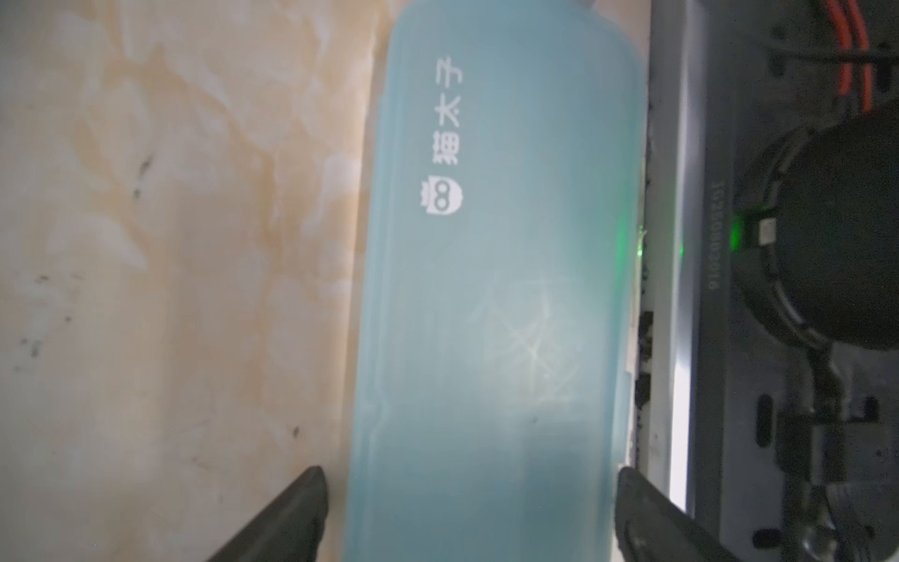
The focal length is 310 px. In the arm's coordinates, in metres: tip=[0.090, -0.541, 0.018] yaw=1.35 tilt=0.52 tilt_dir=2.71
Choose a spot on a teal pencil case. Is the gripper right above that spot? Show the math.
Teal pencil case: pixel (496, 292)
Going straight down, the gripper lands at: (460, 474)
Error right in the image ~ 0.011 m
Error up in the image ~ 0.052 m
Image right, in the arm's axes = (cos(yaw), sin(yaw)) = (cos(1.35), sin(1.35)) = (0.219, 0.976)
Image up, in the arm's axes = (-sin(yaw), cos(yaw)) = (-0.976, 0.219)
Move = error right * image right + error up * image up = 0.011 * (0.219, 0.976) + 0.052 * (-0.976, 0.219) = (-0.048, 0.022) m
Goal = tip + move = (0.090, -0.541) + (-0.048, 0.022) = (0.042, -0.519) m
Distance to move = sqrt((-0.048)**2 + 0.022**2) = 0.053 m
Lined up (within 0.02 m)? 0.053 >= 0.02, so no
